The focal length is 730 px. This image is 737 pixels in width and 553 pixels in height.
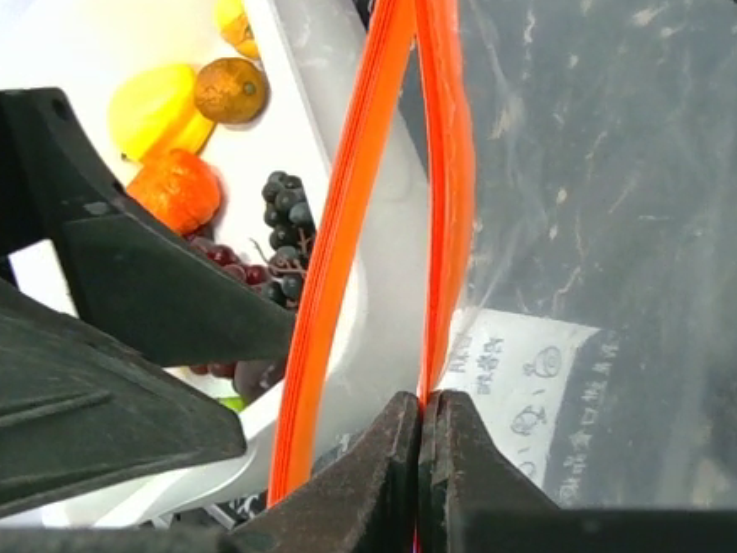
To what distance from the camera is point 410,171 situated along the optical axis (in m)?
0.450

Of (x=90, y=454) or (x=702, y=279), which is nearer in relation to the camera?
(x=90, y=454)

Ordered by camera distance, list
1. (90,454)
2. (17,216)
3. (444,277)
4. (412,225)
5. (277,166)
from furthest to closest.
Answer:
(277,166) > (412,225) > (17,216) > (90,454) > (444,277)

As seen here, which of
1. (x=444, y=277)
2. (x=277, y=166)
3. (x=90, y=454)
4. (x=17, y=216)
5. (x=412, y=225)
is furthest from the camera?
(x=277, y=166)

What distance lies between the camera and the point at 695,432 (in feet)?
1.127

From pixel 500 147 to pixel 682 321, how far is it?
148 millimetres

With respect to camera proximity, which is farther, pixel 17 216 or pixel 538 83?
pixel 538 83

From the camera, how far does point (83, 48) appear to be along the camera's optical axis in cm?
64.5

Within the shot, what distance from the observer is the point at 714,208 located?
354mm

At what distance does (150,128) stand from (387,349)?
1.225 feet

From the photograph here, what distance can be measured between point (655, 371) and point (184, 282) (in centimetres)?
23.7

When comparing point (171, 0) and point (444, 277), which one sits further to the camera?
point (171, 0)

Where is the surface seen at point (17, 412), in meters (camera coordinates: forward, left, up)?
(0.186, 0.084, -0.033)

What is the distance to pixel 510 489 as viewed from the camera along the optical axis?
9.0cm

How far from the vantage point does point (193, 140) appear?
2.203ft

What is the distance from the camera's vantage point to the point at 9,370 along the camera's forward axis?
0.611ft

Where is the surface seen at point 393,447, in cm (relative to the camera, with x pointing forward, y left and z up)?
(11.0, -0.4, -2.6)

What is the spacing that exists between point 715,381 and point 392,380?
169 mm

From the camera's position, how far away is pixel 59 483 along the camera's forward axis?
19.2cm

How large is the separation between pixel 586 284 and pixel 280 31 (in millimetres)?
208

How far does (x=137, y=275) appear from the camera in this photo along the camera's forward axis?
0.261 m

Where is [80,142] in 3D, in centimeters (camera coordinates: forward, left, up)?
(26.1, 9.5, 4.4)

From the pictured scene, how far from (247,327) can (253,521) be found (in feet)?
0.589
